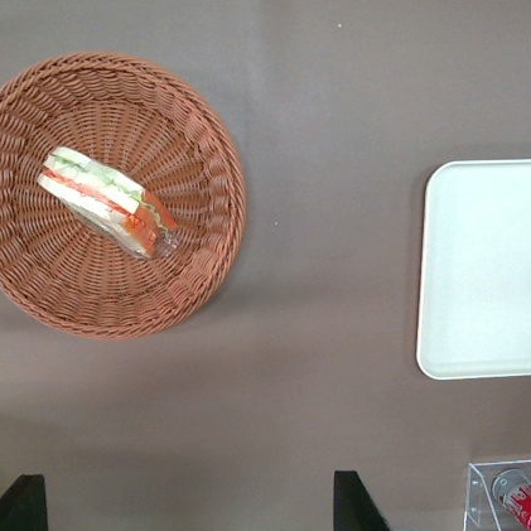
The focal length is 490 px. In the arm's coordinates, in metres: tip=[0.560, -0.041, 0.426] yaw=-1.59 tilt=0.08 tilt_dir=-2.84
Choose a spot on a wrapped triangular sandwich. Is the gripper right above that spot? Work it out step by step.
Wrapped triangular sandwich: pixel (109, 201)
Where the gripper would land: (200, 263)
Gap right in the picture ≈ -0.082 m
Gap up in the picture ≈ 0.072 m
Picture right, in the arm's axes = (cos(yaw), sin(yaw)) = (cos(-1.59), sin(-1.59)) = (-0.019, -1.000)
Picture up, in the arm's axes = (-sin(yaw), cos(yaw)) = (1.000, -0.019)
Move = gap right · picture right + gap up · picture up = -0.082 · (-0.019, -1.000) + 0.072 · (1.000, -0.019) = (0.074, 0.081) m
Target = tip + move = (0.560, -0.041) + (0.074, 0.081) = (0.634, 0.040) m
Length of the move = √(0.074² + 0.081²) = 0.110 m
Lined up (within 0.02 m)? 0.110 ≥ 0.02, so no
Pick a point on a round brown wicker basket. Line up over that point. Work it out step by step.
Round brown wicker basket: pixel (43, 284)
Where the gripper would land: (200, 263)
Gap right in the picture ≈ -0.181 m
Gap up in the picture ≈ -0.021 m
Picture right, in the arm's axes = (cos(yaw), sin(yaw)) = (cos(-1.59), sin(-1.59)) = (-0.019, -1.000)
Picture up, in the arm's axes = (-sin(yaw), cos(yaw)) = (1.000, -0.019)
Move = gap right · picture right + gap up · picture up = -0.181 · (-0.019, -1.000) + (-0.021) · (1.000, -0.019) = (-0.018, 0.181) m
Target = tip + move = (0.560, -0.041) + (-0.018, 0.181) = (0.542, 0.140) m
Length of the move = √((-0.018)² + 0.181²) = 0.182 m
Already lined up (within 0.02 m)? 0.182 ≥ 0.02, so no
